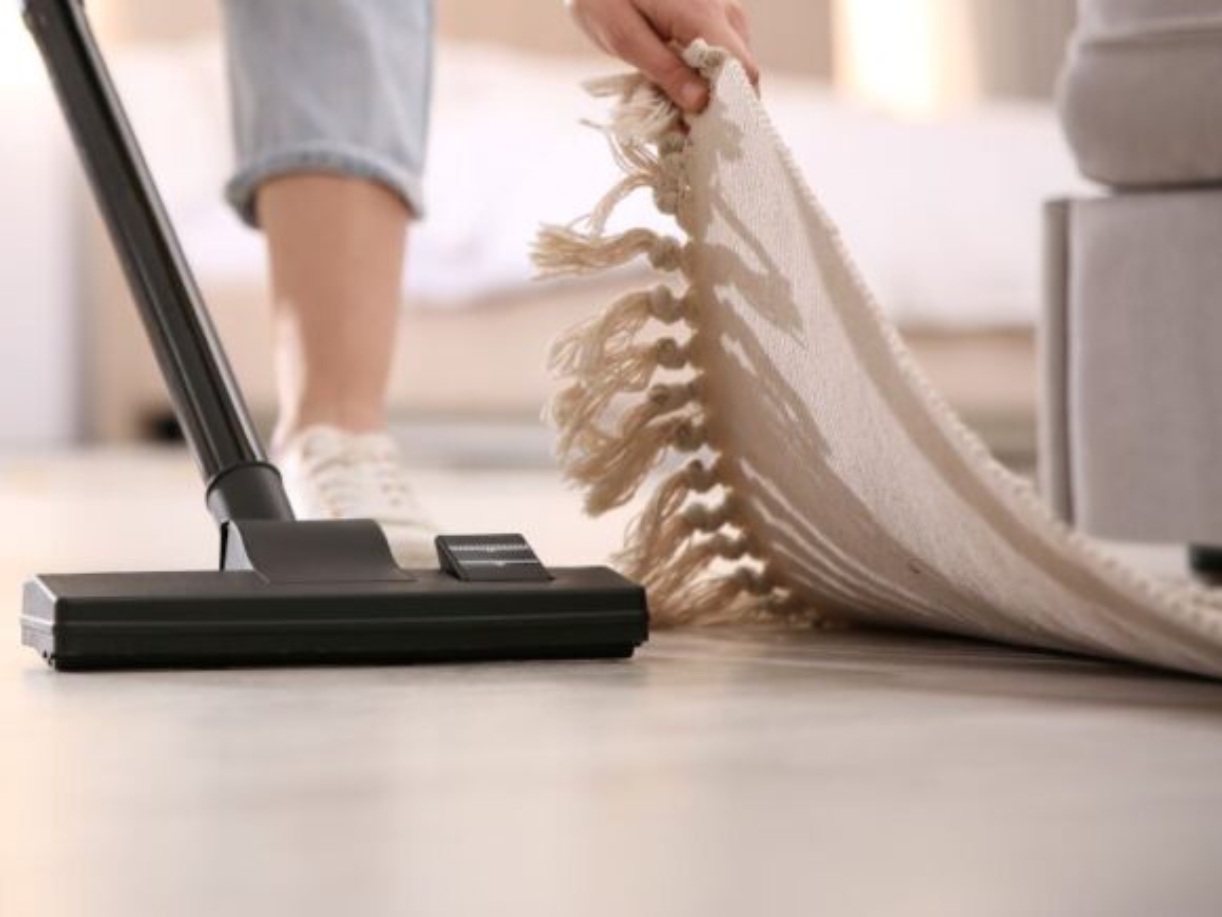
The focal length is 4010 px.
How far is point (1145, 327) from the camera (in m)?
2.571
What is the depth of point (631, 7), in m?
2.087
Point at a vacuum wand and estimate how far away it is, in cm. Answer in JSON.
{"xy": [62, 38], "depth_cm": 217.9}
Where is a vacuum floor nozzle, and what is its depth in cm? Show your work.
Location: (329, 610)
Endpoints: (24, 614), (645, 606)
Apparent span = sqrt((645 - 24)**2 + (614 - 606)**2) = 621 px
Real span ~ 30.6 cm
Depth = focal length * real span / apparent span = 4010 * 30.6 / 621 = 197.6 cm
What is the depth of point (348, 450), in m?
2.354
